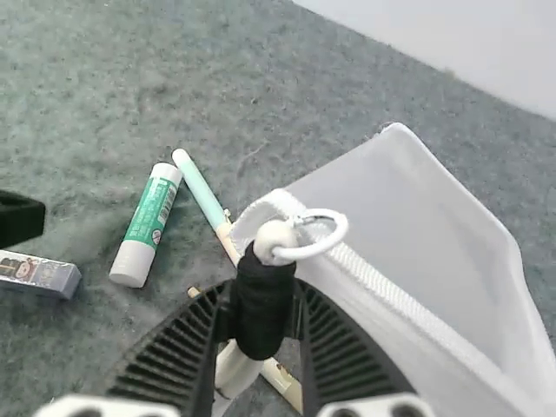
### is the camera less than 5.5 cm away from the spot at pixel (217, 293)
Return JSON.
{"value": false}

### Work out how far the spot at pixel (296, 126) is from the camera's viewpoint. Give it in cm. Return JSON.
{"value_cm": 35.3}

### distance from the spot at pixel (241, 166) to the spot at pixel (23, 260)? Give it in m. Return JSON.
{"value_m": 0.159}

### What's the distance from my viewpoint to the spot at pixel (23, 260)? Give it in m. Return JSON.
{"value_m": 0.218}

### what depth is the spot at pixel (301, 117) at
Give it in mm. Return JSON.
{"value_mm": 361}

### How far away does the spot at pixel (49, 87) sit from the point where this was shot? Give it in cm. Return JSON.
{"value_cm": 31.6}

